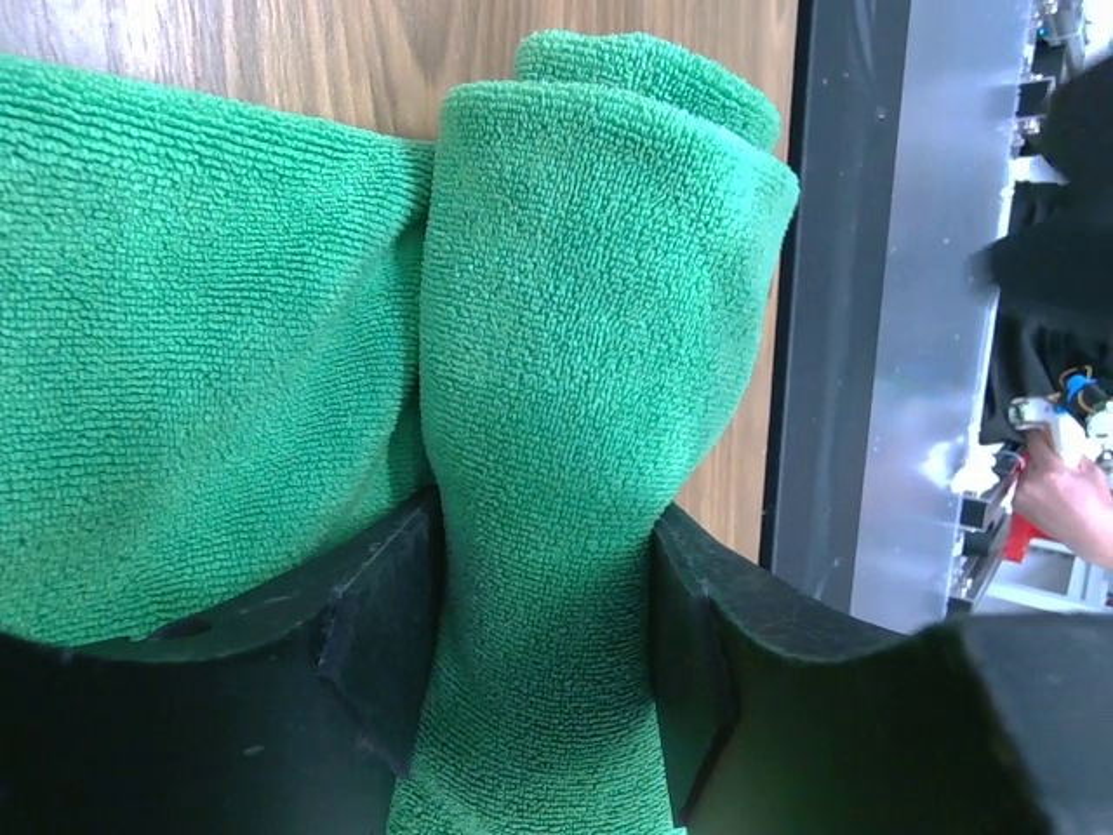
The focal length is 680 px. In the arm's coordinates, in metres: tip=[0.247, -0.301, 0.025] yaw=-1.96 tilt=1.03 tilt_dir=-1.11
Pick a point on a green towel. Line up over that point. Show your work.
Green towel: pixel (211, 308)
Where the gripper would land: (488, 488)
Error right in the picture ≈ -0.061 m
Error up in the picture ≈ 0.042 m
Picture right, in the arm's axes = (cos(yaw), sin(yaw)) = (cos(-1.96), sin(-1.96)) = (-0.379, -0.925)
Picture up, in the arm's axes = (-sin(yaw), cos(yaw)) = (0.925, -0.379)
Move = error right × picture right + error up × picture up = -0.061 × (-0.379, -0.925) + 0.042 × (0.925, -0.379) = (0.062, 0.041) m
Target = tip + move = (0.247, -0.301) + (0.062, 0.041) = (0.309, -0.260) m
Length of the move = √(0.062² + 0.041²) = 0.074 m
Lined up to begin with (within 0.02 m)? 0.074 ≥ 0.02, so no
